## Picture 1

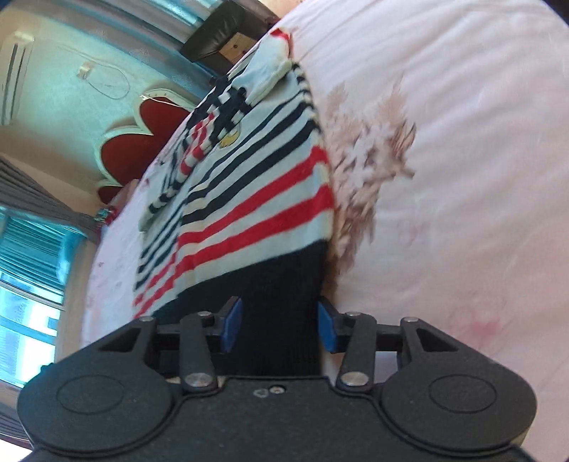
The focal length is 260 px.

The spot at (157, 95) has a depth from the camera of 5 feet.
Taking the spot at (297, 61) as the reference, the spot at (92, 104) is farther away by 4 feet.
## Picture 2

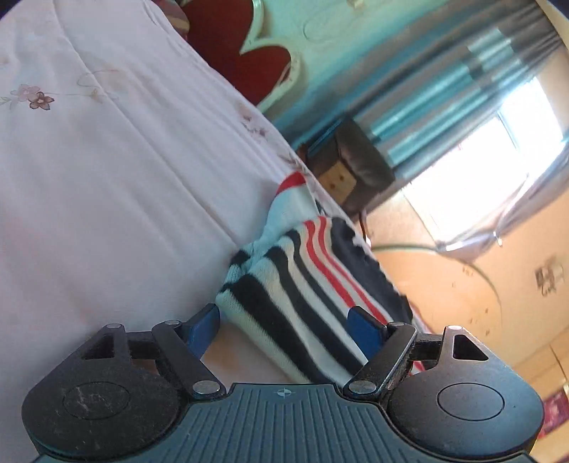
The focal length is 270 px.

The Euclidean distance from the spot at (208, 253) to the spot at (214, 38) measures 6 feet.
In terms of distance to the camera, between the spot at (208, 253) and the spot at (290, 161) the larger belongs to the spot at (290, 161).
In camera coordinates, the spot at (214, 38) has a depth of 4 feet.
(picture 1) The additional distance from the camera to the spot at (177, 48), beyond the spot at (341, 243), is 3 feet.
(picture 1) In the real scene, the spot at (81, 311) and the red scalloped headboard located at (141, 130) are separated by 5 feet, point to point.
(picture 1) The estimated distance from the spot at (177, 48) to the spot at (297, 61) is 5 feet.
